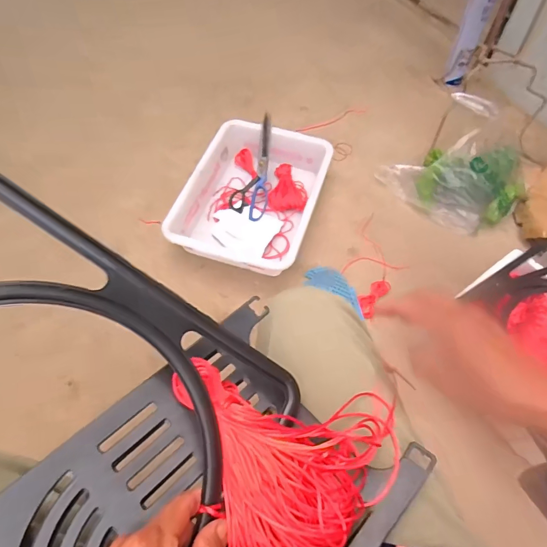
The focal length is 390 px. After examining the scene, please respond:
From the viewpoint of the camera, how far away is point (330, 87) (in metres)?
1.36

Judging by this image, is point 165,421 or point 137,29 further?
point 137,29

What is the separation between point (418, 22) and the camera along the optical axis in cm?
147.3

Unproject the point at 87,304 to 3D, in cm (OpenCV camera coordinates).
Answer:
(-14.2, 2.3, 29.9)

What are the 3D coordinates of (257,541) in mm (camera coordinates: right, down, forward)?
(-12, 195, 284)

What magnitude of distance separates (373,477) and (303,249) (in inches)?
25.00

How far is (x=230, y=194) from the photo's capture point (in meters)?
1.03

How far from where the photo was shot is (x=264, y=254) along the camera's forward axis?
0.92 m

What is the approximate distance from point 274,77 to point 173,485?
1387 millimetres

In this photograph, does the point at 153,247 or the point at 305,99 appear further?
the point at 305,99

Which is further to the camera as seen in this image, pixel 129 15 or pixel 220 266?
pixel 129 15

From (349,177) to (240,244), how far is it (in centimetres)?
37.6

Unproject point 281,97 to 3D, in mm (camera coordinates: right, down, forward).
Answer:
(28, -601, 1348)

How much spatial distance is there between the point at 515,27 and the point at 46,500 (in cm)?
149.6

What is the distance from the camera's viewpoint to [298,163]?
1058 millimetres

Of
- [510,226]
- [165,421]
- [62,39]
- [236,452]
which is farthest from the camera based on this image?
[62,39]

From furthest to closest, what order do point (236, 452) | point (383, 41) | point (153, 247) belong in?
point (383, 41) → point (153, 247) → point (236, 452)

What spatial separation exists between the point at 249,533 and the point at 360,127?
114.7cm

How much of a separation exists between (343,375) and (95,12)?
157.5 cm

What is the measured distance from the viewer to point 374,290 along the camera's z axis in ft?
2.92

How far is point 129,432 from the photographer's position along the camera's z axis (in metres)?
0.33

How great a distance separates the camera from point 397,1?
60.04 inches

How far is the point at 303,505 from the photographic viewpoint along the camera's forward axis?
0.991 ft
